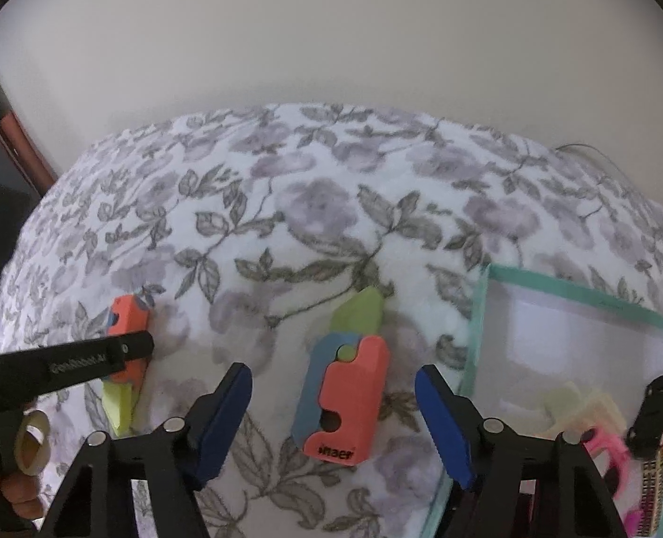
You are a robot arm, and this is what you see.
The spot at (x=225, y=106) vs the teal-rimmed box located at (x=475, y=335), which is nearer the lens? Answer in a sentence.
The nearer to the camera, of the spot at (x=225, y=106) and the teal-rimmed box located at (x=475, y=335), is the teal-rimmed box located at (x=475, y=335).
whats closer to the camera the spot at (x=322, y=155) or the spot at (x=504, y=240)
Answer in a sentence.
Of the spot at (x=504, y=240) and the spot at (x=322, y=155), the one nearer the lens is the spot at (x=504, y=240).
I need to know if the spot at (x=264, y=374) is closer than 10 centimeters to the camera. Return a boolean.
False
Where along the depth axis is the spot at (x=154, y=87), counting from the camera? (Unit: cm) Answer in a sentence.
The spot at (x=154, y=87) is at a depth of 40.0 centimeters.
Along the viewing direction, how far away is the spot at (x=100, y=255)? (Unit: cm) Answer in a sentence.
From where the picture was taken, the spot at (x=100, y=255) is about 24.6 centimeters away.
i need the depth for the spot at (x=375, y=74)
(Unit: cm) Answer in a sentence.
In camera coordinates, the spot at (x=375, y=74) has a depth of 30.8 centimeters.
